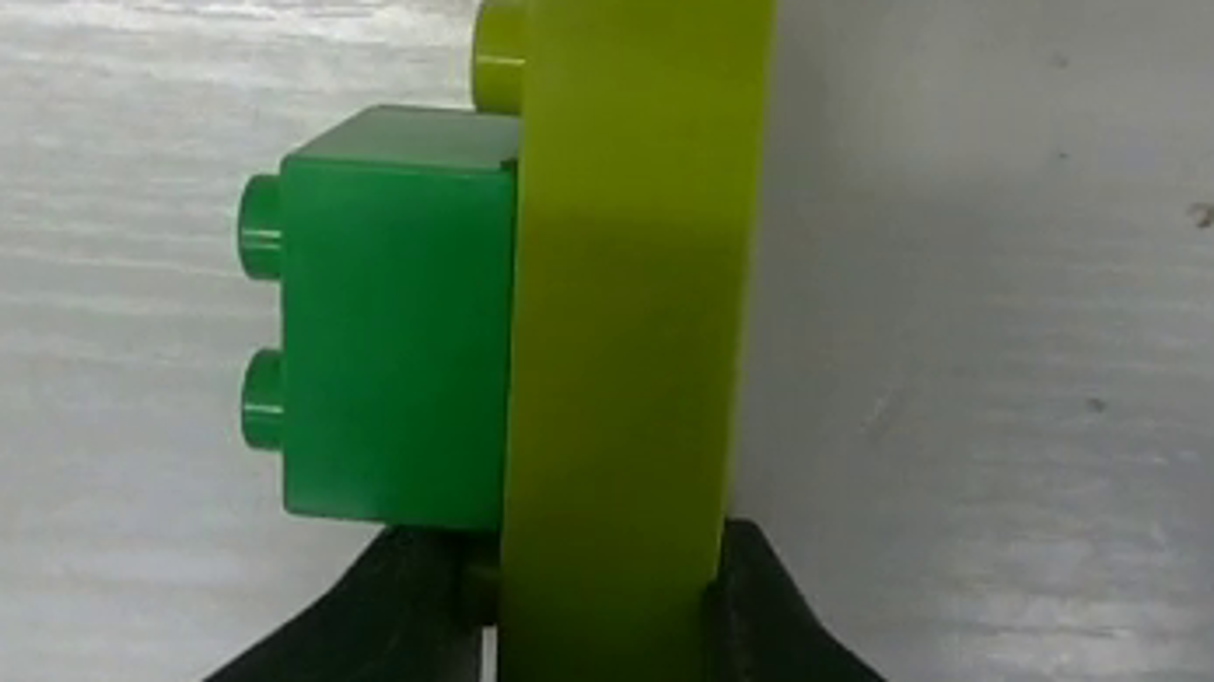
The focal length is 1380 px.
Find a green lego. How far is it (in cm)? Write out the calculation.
Pixel: (383, 229)
Endpoints: (280, 312), (507, 322)
Size in pixels = sqrt((507 - 280)**2 + (322 - 312)**2) = 227 px
Physical size ~ 1.9 cm
Depth = focal length * physical size / size in pixels = 1380 * 1.9 / 227 = 11.6 cm
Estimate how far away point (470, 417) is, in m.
0.12
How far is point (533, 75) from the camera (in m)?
0.11
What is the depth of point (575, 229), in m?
0.11
